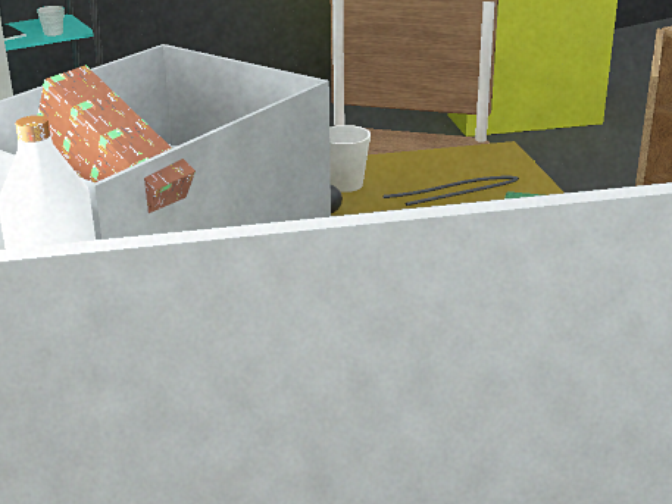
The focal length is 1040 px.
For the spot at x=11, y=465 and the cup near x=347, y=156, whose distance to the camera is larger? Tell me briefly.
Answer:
Looks like the cup near x=347, y=156.
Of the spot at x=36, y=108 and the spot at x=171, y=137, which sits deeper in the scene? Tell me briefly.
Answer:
The spot at x=171, y=137 is the more distant one.
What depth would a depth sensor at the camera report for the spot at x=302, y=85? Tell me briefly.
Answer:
I'd say 136 centimetres.
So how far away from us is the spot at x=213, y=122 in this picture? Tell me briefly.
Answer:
It's about 148 centimetres away.
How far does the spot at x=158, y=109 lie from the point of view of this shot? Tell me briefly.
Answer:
The camera is 151 centimetres from the spot at x=158, y=109.
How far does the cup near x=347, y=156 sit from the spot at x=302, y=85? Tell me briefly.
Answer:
Looks like 19 centimetres.
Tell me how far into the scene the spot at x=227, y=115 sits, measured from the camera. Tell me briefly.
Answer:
Close to 146 centimetres.
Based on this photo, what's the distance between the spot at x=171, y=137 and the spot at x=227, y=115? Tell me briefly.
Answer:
The distance is about 13 centimetres.
